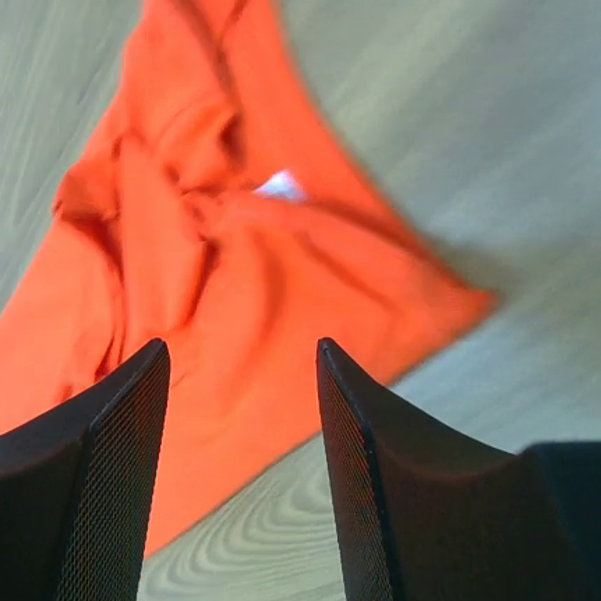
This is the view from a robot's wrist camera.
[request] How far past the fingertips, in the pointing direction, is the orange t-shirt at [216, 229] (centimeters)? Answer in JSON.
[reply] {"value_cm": 8.3}
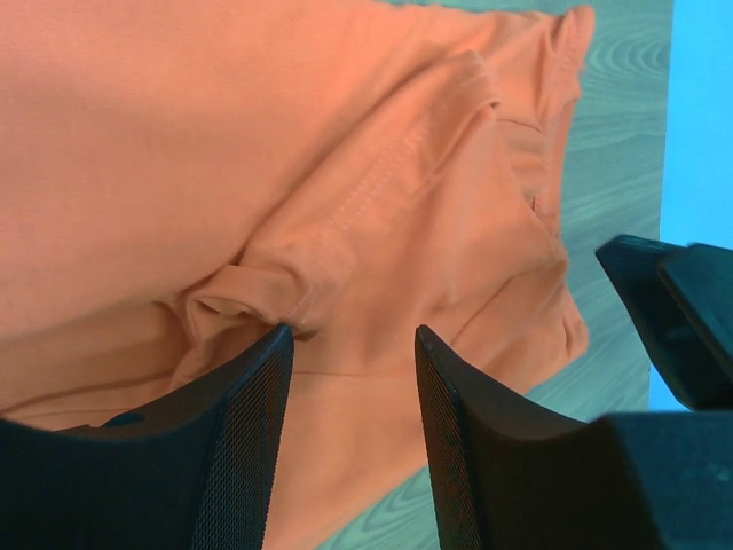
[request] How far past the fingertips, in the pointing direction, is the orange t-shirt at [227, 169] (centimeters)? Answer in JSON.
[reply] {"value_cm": 3.6}
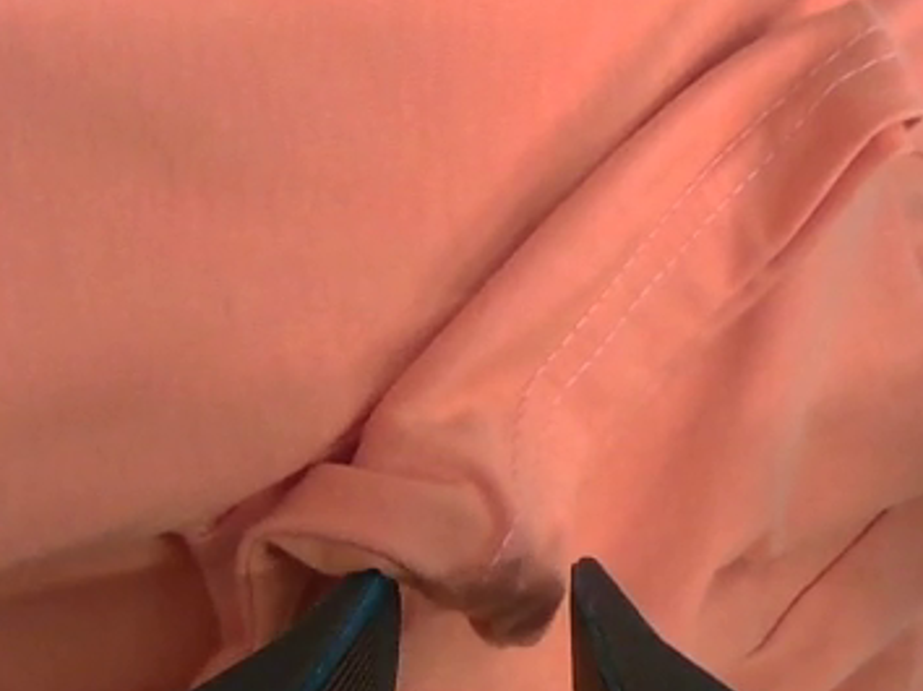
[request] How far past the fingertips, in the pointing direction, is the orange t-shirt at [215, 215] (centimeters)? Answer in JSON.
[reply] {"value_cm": 2.8}
